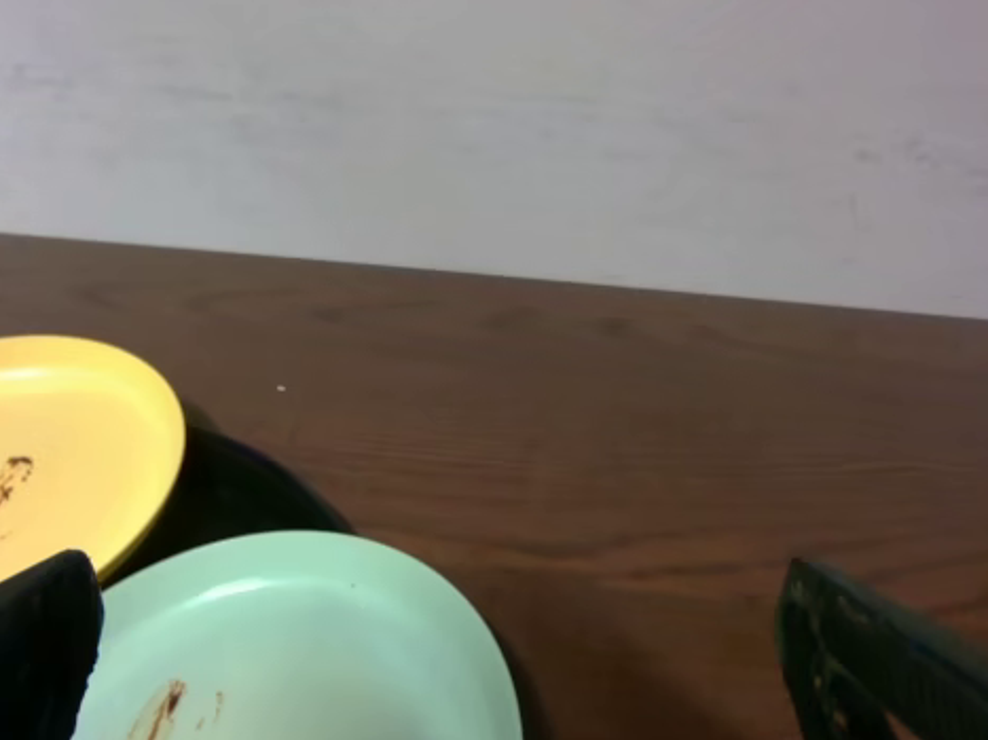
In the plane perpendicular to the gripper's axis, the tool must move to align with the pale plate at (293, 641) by 2.1 inches to the left and 5.4 inches down.
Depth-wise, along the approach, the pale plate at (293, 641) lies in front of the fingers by 5.0 inches.
